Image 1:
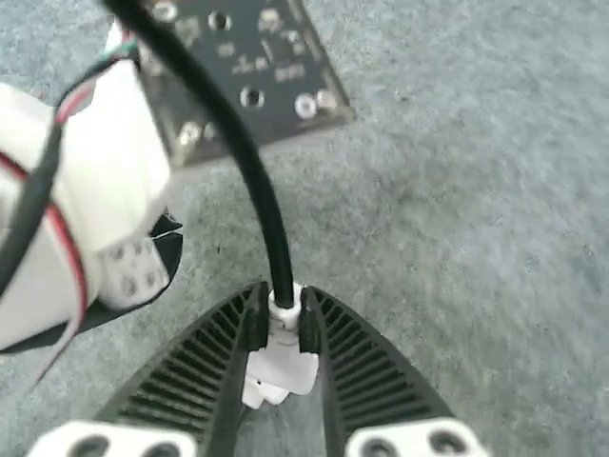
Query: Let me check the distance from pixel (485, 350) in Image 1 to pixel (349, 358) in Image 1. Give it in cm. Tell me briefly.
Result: Around 12.9 cm.
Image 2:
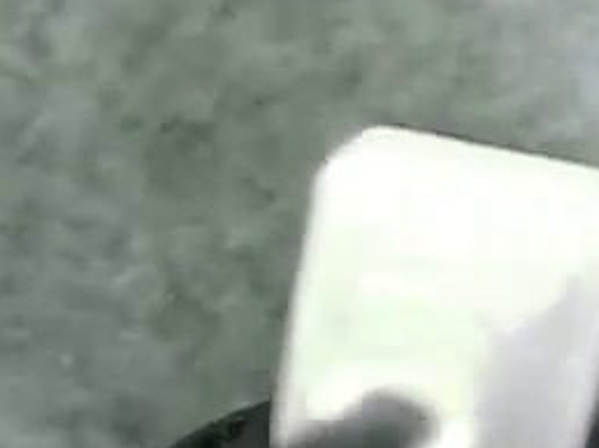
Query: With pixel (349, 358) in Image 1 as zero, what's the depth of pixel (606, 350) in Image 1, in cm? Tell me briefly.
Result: 9.7 cm more distance.
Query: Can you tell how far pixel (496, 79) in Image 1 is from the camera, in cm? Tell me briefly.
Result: Somewhere near 22.7 cm.
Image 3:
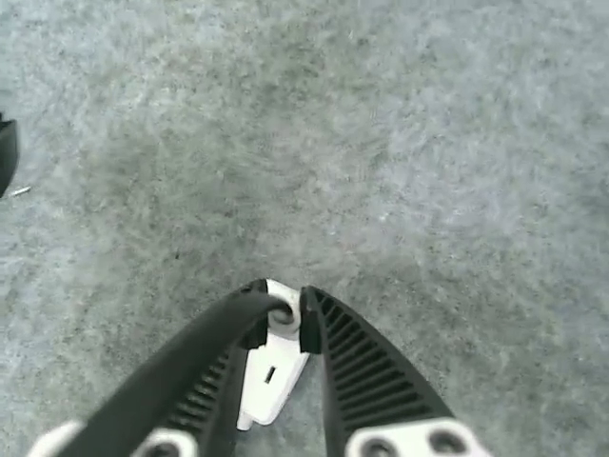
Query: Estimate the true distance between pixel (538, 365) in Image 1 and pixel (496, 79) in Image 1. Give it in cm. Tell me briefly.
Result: About 14.3 cm, straight-line.
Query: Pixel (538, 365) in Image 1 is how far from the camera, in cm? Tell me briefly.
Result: It's 19.8 cm away.
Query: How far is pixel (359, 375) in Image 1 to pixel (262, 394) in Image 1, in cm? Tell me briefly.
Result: Somewhere around 10.8 cm.
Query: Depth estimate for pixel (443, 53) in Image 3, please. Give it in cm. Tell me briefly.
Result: Roughly 18.5 cm from the viewpoint.
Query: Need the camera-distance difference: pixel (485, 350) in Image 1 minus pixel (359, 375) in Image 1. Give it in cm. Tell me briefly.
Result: Pixel (485, 350) in Image 1 is 10.8 cm farther back.
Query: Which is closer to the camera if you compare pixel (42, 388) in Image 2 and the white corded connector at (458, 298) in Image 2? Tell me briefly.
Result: That's the white corded connector at (458, 298) in Image 2.
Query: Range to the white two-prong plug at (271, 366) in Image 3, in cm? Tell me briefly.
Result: It's roughly 16.5 cm from the lens.
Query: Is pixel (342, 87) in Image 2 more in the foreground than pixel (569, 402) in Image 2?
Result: No
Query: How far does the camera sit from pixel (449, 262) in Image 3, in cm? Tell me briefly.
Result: 17.7 cm from the camera.
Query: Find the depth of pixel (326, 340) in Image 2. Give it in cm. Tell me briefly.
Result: About 10.5 cm.
